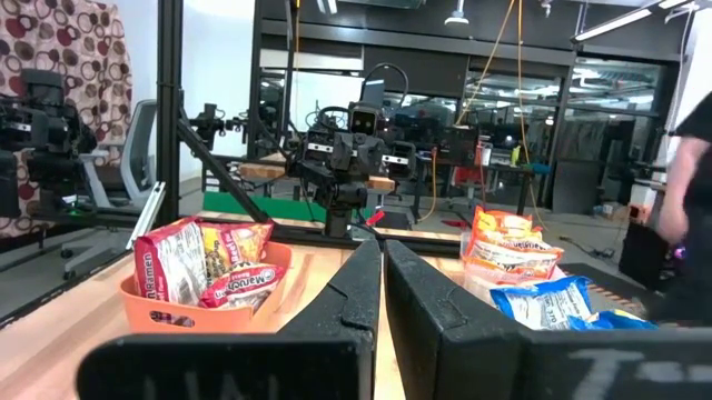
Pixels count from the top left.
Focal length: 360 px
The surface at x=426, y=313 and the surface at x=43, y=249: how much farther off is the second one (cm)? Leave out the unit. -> 241.9
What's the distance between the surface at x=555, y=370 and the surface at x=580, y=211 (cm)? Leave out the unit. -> 581.4
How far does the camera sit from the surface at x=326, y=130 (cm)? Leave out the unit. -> 65.2
